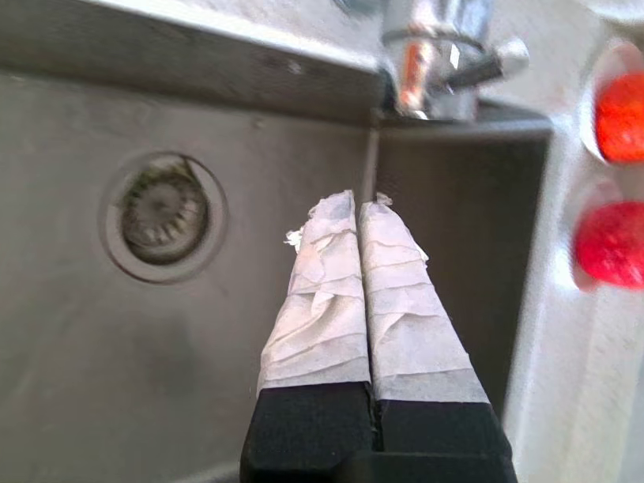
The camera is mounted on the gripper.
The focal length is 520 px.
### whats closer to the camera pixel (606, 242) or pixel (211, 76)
Pixel (211, 76)

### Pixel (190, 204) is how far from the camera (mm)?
About 444 mm

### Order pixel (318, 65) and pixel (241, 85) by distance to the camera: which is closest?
Pixel (318, 65)

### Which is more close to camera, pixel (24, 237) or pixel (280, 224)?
Pixel (24, 237)

